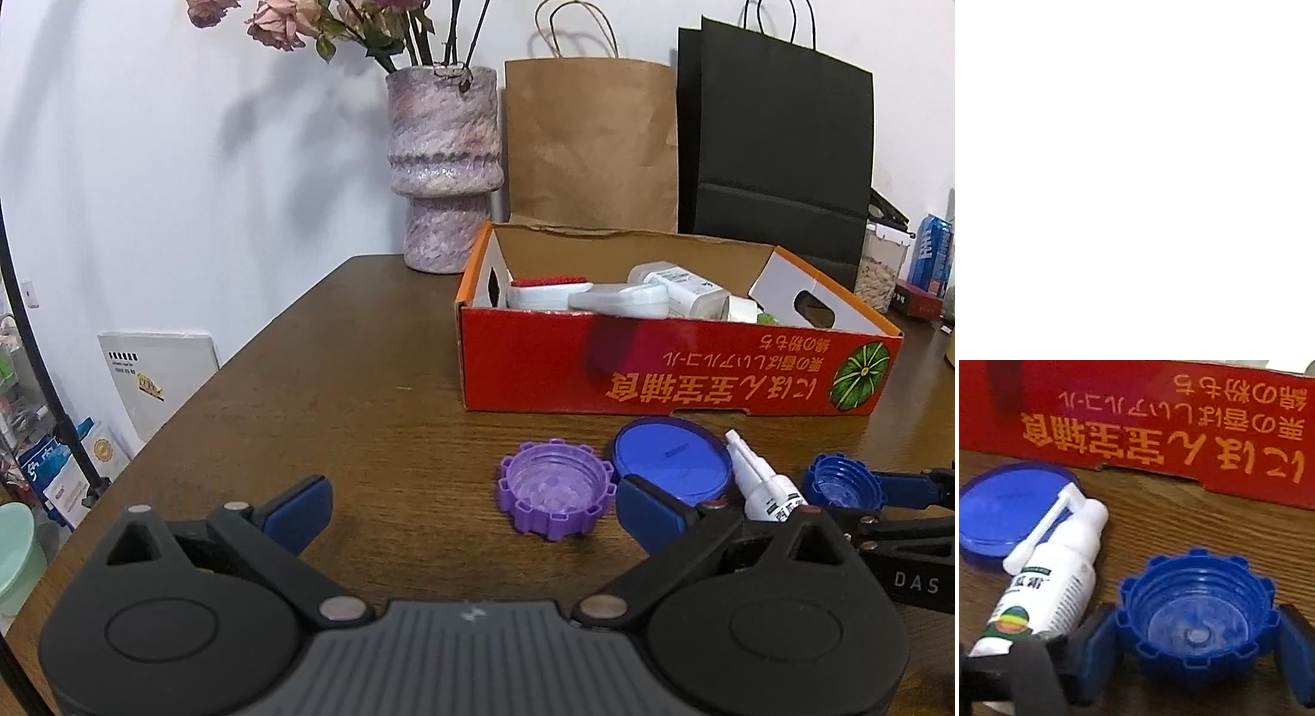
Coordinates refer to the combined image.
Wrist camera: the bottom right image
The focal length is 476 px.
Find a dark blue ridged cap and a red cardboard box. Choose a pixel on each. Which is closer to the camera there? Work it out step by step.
Dark blue ridged cap: pixel (1197, 617), depth ≈ 14.3 cm
Red cardboard box: pixel (1197, 426), depth ≈ 21.5 cm
Depths: 14.3 < 21.5
Closer to the camera: dark blue ridged cap
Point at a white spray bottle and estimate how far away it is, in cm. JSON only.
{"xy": [1050, 579], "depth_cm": 15.0}
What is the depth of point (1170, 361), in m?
0.198
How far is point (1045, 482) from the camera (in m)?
0.218
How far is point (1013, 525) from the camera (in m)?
0.191
